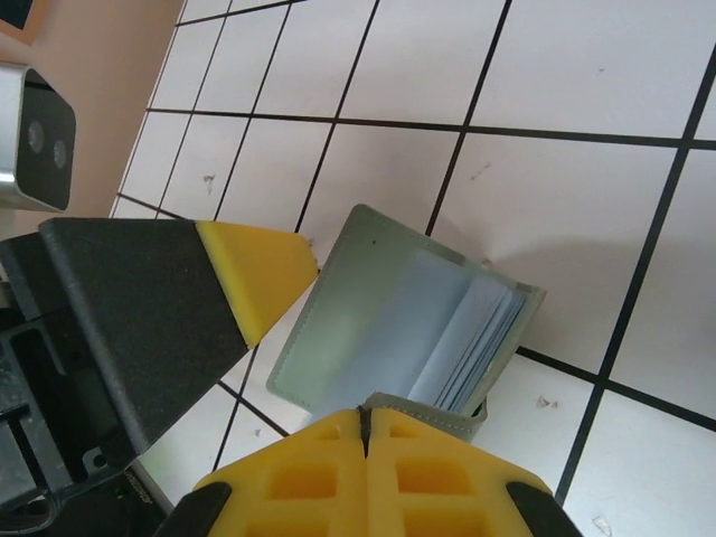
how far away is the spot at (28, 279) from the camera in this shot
10 cm
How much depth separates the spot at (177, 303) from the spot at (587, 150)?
9 cm
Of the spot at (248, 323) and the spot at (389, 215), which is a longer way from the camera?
the spot at (389, 215)
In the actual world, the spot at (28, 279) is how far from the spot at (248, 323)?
5 cm
